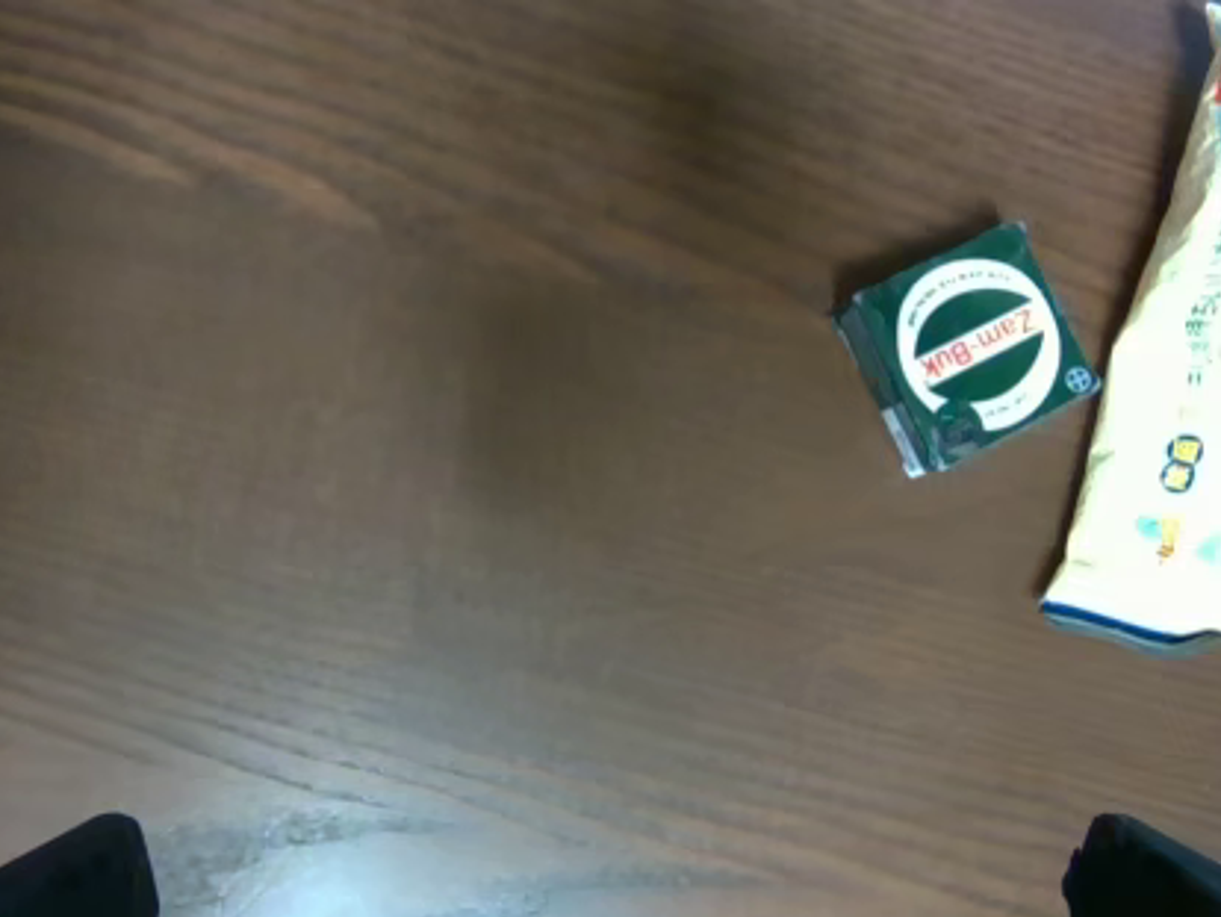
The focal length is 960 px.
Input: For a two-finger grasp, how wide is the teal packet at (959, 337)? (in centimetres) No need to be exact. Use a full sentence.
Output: The teal packet at (959, 337) has a width of 7 cm.
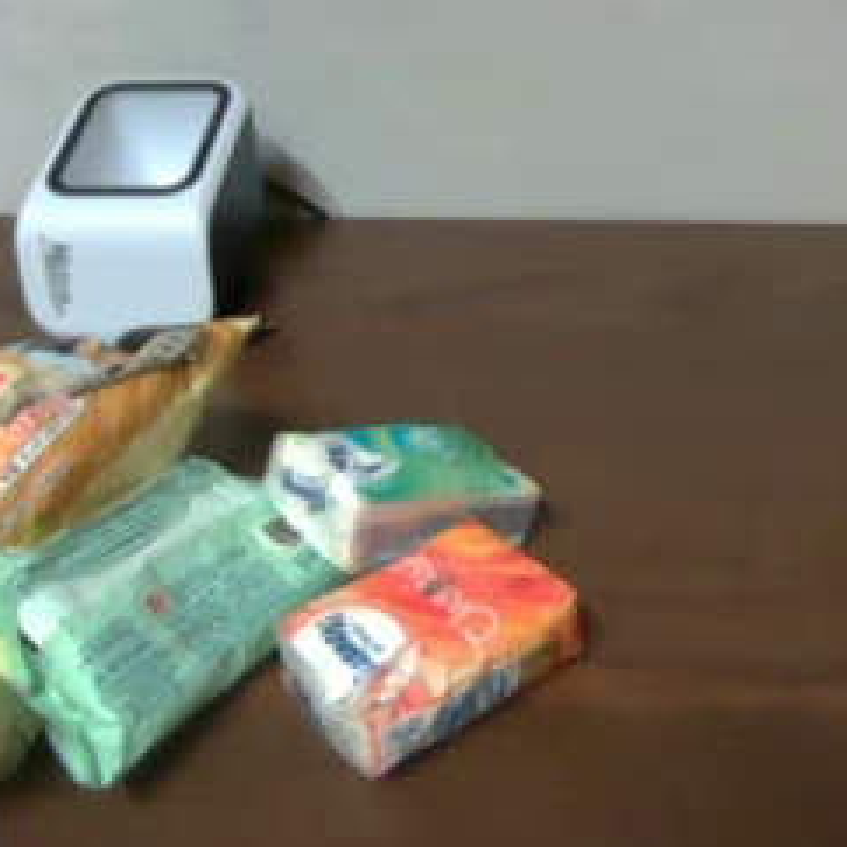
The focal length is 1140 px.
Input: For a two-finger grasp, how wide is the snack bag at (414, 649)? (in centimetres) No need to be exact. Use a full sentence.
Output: The snack bag at (414, 649) has a width of 5 cm.
